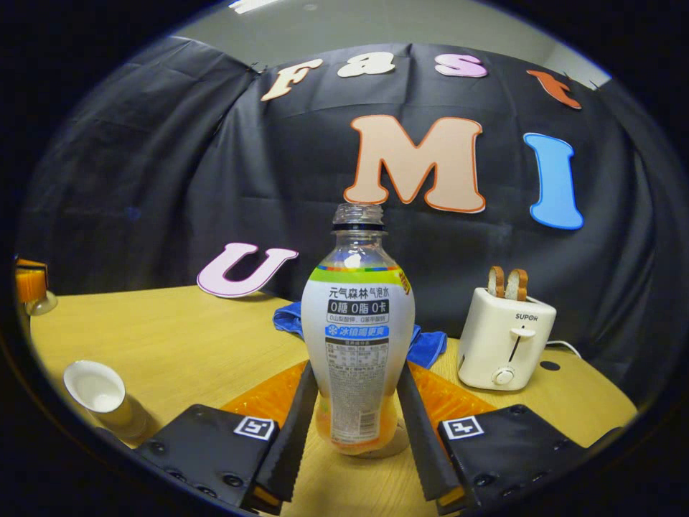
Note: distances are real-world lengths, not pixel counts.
the spot at pixel (469, 227) / the spot at pixel (413, 148) distance ... 29.2 cm
the spot at pixel (451, 311) / the spot at pixel (499, 152) distance ... 53.9 cm
the spot at pixel (451, 137) / the spot at pixel (472, 307) distance ... 51.6 cm
nearest to cam (the spot at pixel (472, 307)|the spot at pixel (214, 113)) ... the spot at pixel (472, 307)
the spot at pixel (413, 148) depth (from camera) ... 55.6 cm
